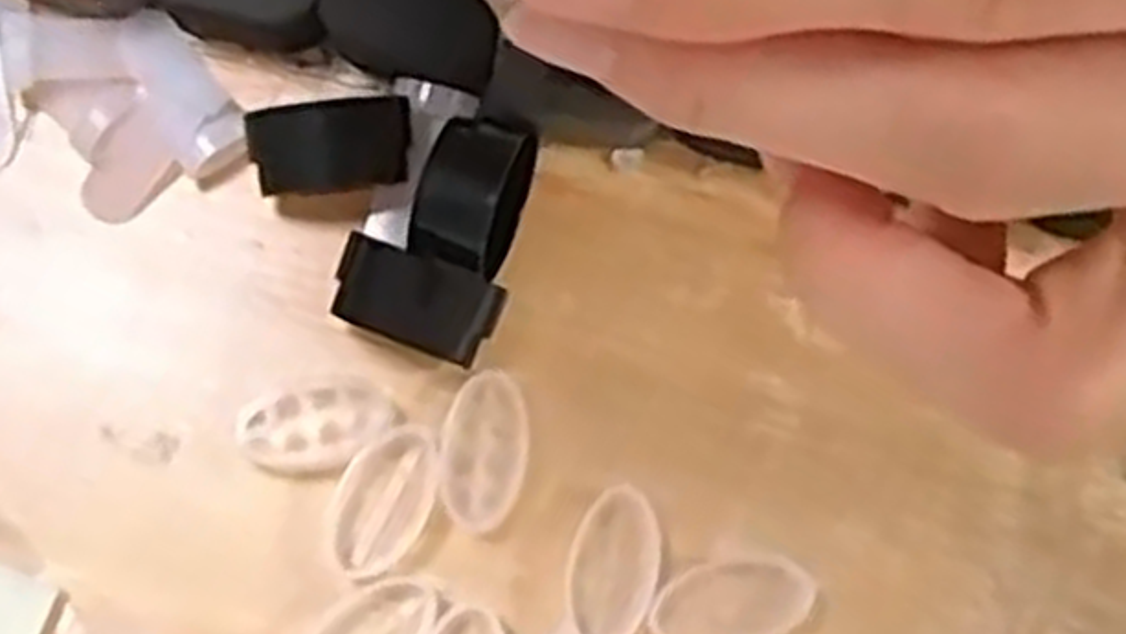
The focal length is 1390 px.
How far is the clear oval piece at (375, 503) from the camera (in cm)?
28.3
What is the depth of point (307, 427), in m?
0.281
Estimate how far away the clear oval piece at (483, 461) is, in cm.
28.7
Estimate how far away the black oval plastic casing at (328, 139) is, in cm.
29.5
